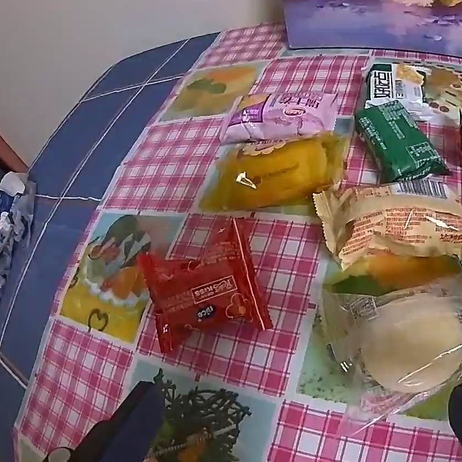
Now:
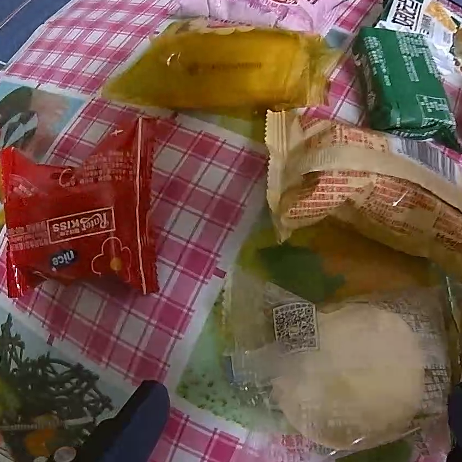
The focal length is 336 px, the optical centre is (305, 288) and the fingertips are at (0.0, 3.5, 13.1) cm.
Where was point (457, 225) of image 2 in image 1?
[452, 224]
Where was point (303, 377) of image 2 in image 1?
[376, 337]
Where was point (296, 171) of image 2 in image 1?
[340, 226]
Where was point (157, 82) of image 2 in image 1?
[236, 194]
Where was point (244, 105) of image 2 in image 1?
[296, 195]
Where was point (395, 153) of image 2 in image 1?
[396, 193]
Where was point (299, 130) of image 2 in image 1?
[336, 200]
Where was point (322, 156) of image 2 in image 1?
[352, 211]
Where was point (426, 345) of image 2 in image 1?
[458, 306]
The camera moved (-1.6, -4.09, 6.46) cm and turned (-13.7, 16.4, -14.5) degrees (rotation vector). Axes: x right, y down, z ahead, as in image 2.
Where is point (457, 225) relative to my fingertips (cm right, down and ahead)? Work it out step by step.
In image 1: (452, 224)
Lens distortion: noticeable, but triangulation still works here
Without the rotation = (452, 224) rotated by (13.7, -16.4, 14.5) degrees = (374, 172)
Parallax in x = 374 - 457 = -83 px
Pixels from centre = 374 - 305 = 69 px
Depth = (focal length * move right - pixels from centre * move ahead) / parallax = (336 * (-1.6) - 69 * 6.46) / (-83) = (-537.6 - 445.74) / (-83) = -983.34 / (-83) = 11.8 cm
Right of the camera ~ 5.9 cm
Down from the camera ~ -2.5 cm
From the fingertips = (right, down, depth) - fingertips = (5.9, -2.5, 11.8) - (0.0, 3.5, 13.1) = (5.9, -6.0, -1.3) cm
Would closing now pinch that exact spot? no
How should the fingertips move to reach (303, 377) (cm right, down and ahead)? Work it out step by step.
In image 1: (376, 337)
Lens distortion: small
Without the rotation = (376, 337) rotated by (13.7, -16.4, 14.5) degrees = (275, 260)
Parallax in y = 260 - 377 = -117 px
Pixels from centre = 260 - 288 = -28 px
Depth = (focal length * move down - pixels from centre * move ahead) / parallax = (336 * (-4.09) - (-28) * 6.46) / (-117) = (-1374.24 - (-180.88)) / (-117) = -1193.36 / (-117) = 10.2 cm
Right of the camera = (x - centre x) * depth / focal length = (303 - 305) * 10.2 / 336 = -0.1 cm
Down from the camera = (y - centre y) * depth / focal length = (377 - 288) * 10.2 / 336 = 2.7 cm
From the fingertips = (right, down, depth) - fingertips = (-0.1, 2.7, 10.2) - (0.0, 3.5, 13.1) = (-0.1, -0.8, -2.9) cm
Would closing now pinch that exact spot? maybe
